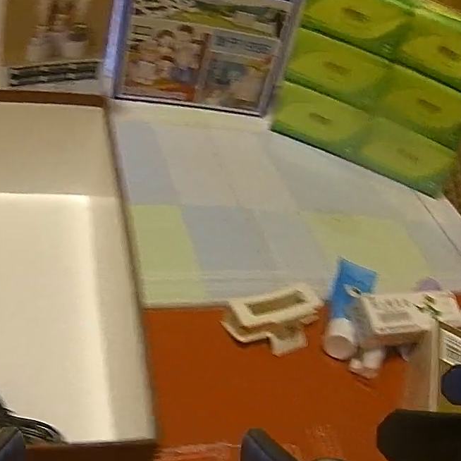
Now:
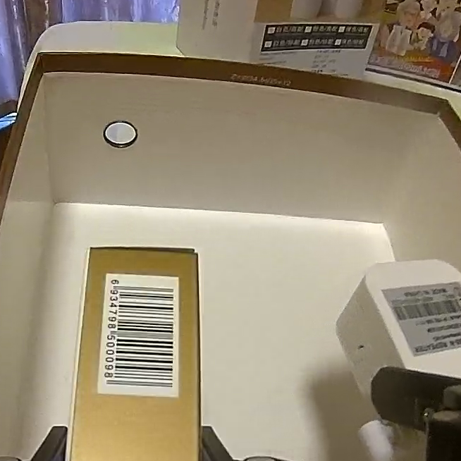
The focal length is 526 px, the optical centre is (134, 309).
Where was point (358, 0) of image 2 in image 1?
[83, 43]
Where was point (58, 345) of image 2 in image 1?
out of view
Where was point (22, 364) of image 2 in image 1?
out of view
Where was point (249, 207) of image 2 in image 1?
out of view
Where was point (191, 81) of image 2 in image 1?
out of view
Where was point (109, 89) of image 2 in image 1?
out of view
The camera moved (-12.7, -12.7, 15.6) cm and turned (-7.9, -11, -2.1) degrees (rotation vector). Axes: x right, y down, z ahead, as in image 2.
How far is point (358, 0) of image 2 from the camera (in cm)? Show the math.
Same point in image 1: (83, 43)
Lens distortion: too large to triangulate
Depth by eye: about 34.5 cm
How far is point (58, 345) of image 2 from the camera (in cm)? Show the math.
Same point in image 1: out of view, so can't triangulate
Depth by eye: about 29.7 cm
